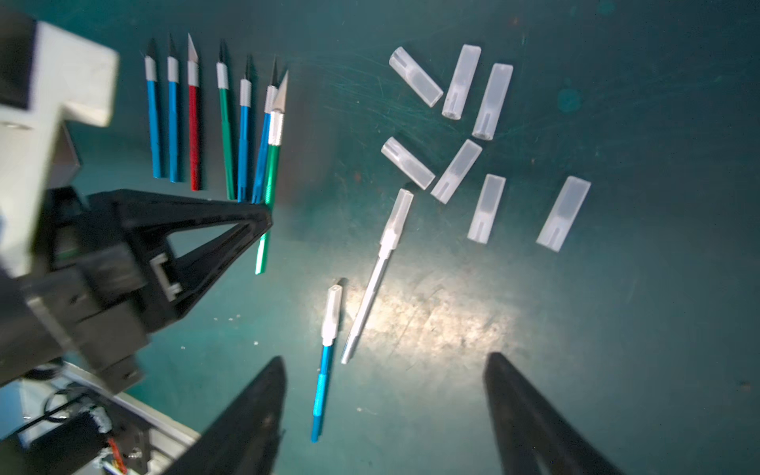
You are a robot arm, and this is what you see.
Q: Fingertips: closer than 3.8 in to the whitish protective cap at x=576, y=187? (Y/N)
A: N.
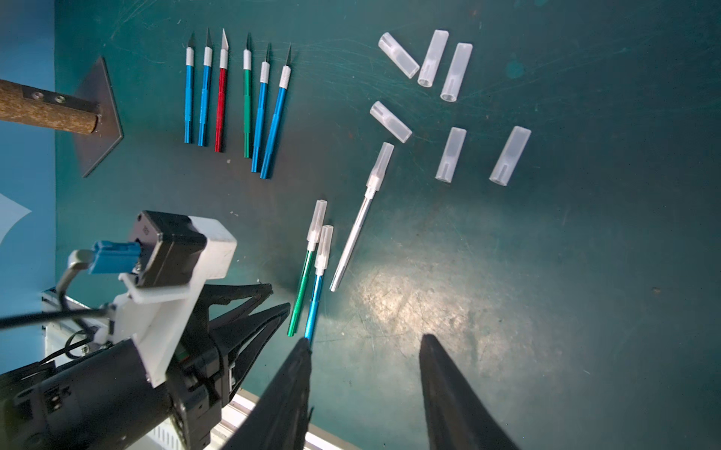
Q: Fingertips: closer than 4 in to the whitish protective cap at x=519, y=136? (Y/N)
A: N.
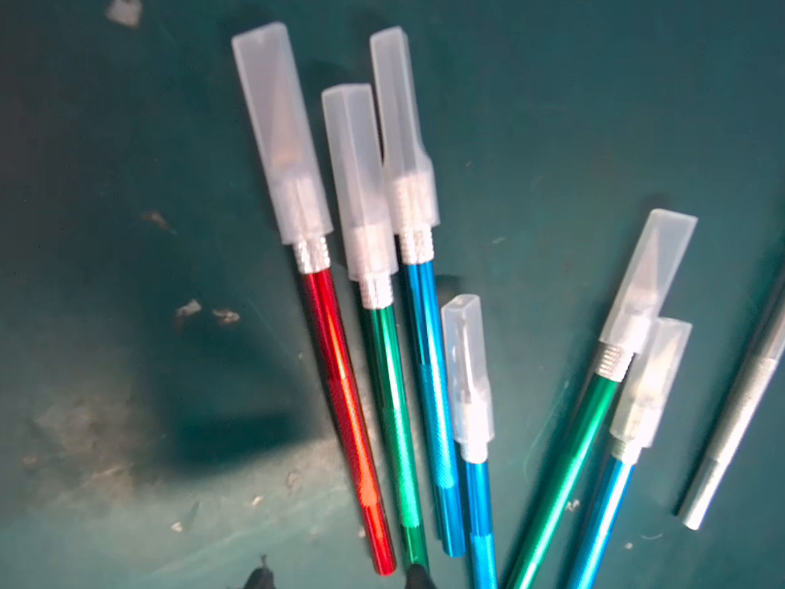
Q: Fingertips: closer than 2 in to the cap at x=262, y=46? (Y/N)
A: N.
